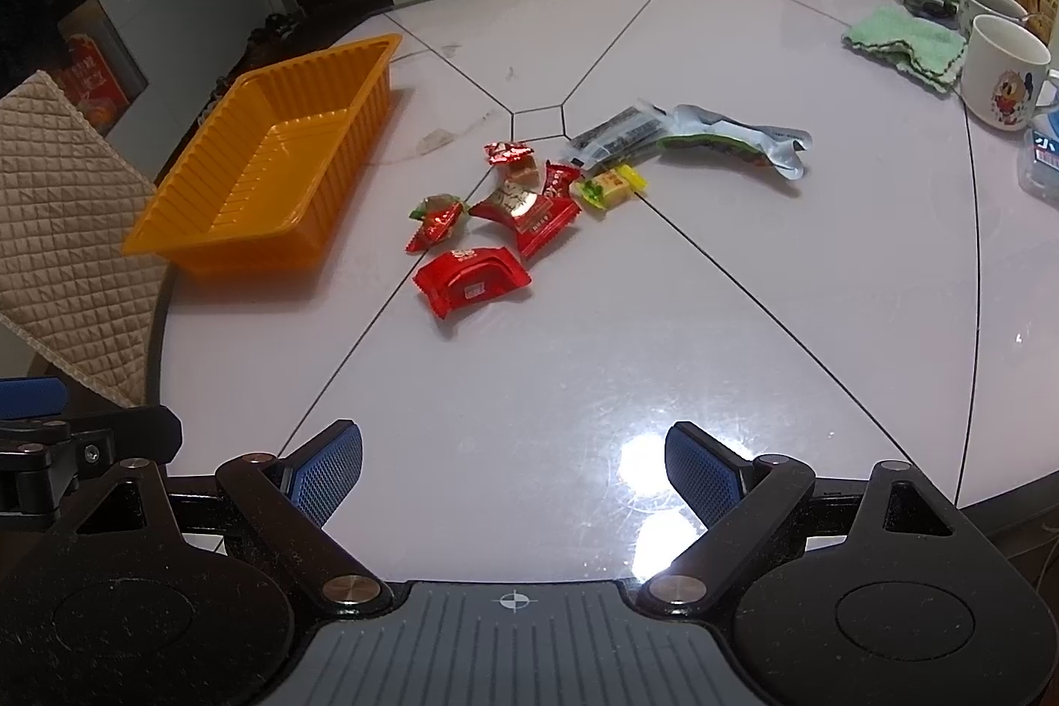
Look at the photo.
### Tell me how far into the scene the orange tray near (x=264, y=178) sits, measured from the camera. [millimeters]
519 mm.

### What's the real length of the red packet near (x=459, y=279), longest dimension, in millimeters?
61 mm.

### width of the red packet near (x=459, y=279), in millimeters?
35 mm.

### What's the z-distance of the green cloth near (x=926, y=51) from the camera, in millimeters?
390 mm.

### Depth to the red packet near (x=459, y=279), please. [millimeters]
343 mm.

